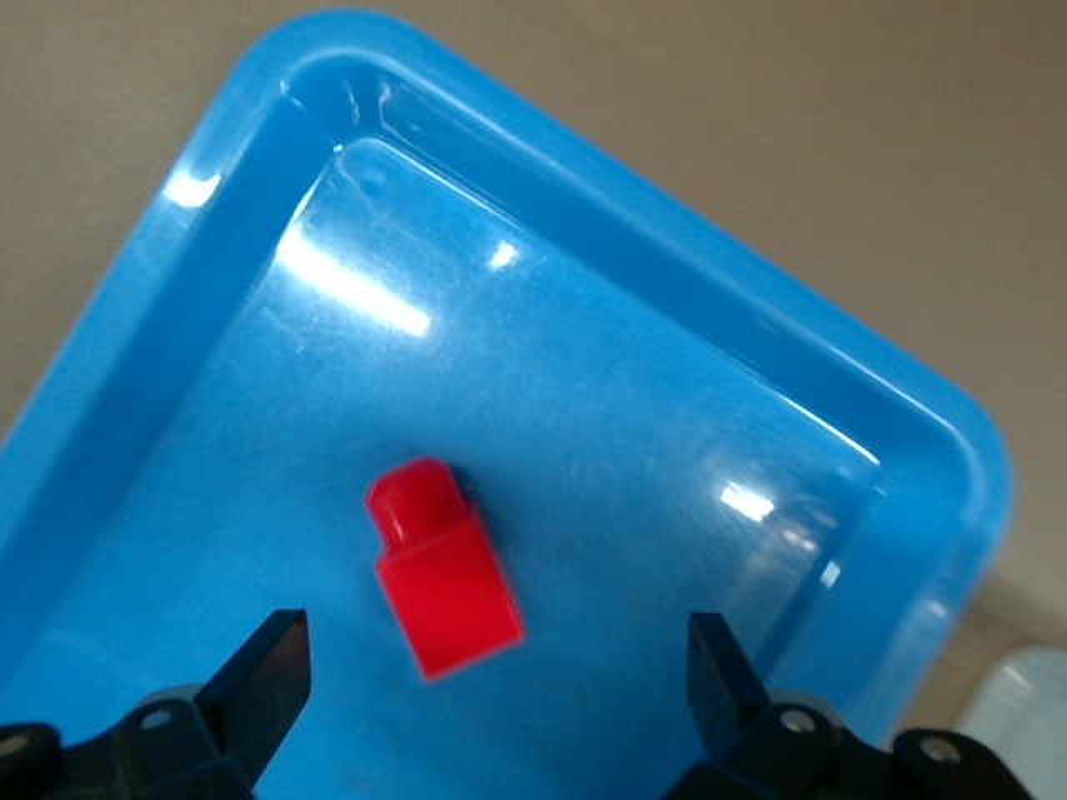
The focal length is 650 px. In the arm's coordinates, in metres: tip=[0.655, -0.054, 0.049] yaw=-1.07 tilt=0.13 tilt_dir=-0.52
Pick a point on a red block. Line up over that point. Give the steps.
Red block: pixel (442, 570)
Spot straight below the gripper: (494, 624)
Offset right in the image ≈ -0.014 m
Offset up in the image ≈ 0.016 m
Image right, in the arm's axes = (cos(yaw), sin(yaw)) = (cos(-1.07), sin(-1.07)) = (0.480, -0.877)
Image up, in the arm's axes = (-sin(yaw), cos(yaw)) = (0.877, 0.480)
Move = offset right × image right + offset up × image up = -0.014 × (0.480, -0.877) + 0.016 × (0.877, 0.480) = (0.007, 0.020) m
Goal = tip + move = (0.655, -0.054) + (0.007, 0.020) = (0.662, -0.034) m
Distance to move = √(0.007² + 0.020²) = 0.021 m
Lined up to begin with (within 0.02 m)? 0.021 ≥ 0.02, so no
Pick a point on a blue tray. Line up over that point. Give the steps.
Blue tray: pixel (667, 224)
Spot straight below the gripper: (494, 624)
Offset right in the image ≈ 0.050 m
Offset up in the image ≈ 0.113 m
Image right, in the arm's axes = (cos(yaw), sin(yaw)) = (cos(-1.07), sin(-1.07)) = (0.480, -0.877)
Image up, in the arm's axes = (-sin(yaw), cos(yaw)) = (0.877, 0.480)
Move = offset right × image right + offset up × image up = 0.050 × (0.480, -0.877) + 0.113 × (0.877, 0.480) = (0.123, 0.010) m
Goal = tip + move = (0.655, -0.054) + (0.123, 0.010) = (0.778, -0.044) m
Distance to move = √(0.123² + 0.010²) = 0.123 m
Lined up to begin with (within 0.02 m)? 0.123 ≥ 0.02, so no
